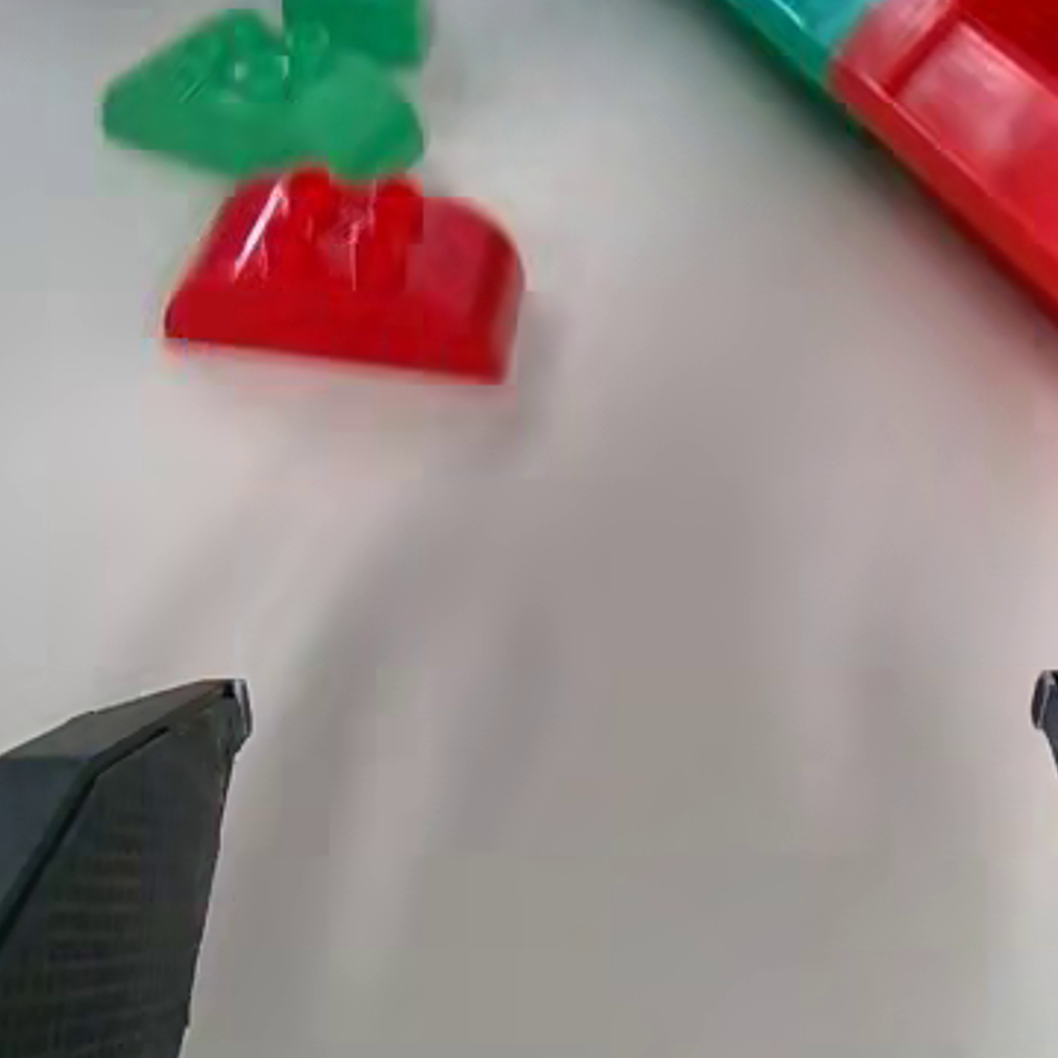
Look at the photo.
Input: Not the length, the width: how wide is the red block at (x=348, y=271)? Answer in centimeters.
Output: 3.3 cm
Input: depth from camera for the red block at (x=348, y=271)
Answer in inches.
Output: That's 8.1 in.
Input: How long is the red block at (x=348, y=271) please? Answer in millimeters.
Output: Looks like 58 mm.
